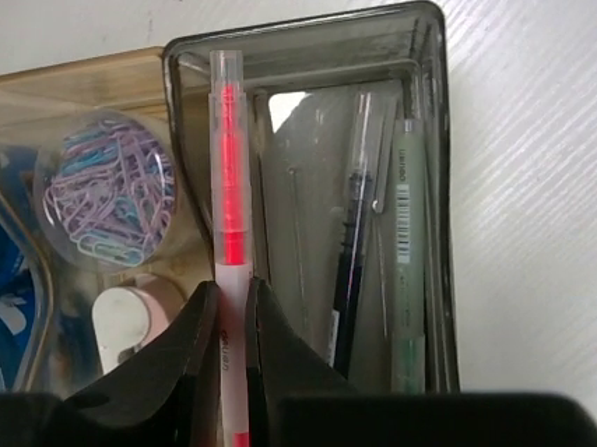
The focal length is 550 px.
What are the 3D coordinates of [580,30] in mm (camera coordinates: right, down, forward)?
(97, -66, 195)

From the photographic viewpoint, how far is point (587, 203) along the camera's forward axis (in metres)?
0.201

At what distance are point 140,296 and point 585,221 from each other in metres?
0.169

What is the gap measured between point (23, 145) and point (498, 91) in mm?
174

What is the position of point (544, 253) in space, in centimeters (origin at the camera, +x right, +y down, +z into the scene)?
(8.9, 1.1, 20.7)

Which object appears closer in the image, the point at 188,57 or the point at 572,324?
the point at 188,57

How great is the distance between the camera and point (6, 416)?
0.104ft

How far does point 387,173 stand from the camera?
0.217 meters

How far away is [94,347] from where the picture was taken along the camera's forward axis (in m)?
0.245

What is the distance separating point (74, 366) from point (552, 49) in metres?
0.225

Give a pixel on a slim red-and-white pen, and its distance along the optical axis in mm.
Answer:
[229, 162], 146 mm

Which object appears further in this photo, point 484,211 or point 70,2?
point 70,2

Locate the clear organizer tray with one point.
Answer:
(429, 66)

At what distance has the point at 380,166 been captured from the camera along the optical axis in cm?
21.7

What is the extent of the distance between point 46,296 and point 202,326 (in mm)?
138

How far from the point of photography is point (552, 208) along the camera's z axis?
204 mm

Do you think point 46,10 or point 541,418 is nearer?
point 541,418

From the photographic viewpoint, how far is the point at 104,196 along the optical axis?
19.3 cm

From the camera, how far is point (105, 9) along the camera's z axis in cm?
24.2

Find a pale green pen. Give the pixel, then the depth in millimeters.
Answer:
(408, 246), 209 millimeters

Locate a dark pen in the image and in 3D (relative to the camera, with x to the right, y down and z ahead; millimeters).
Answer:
[355,233], at (22, 4, 220)
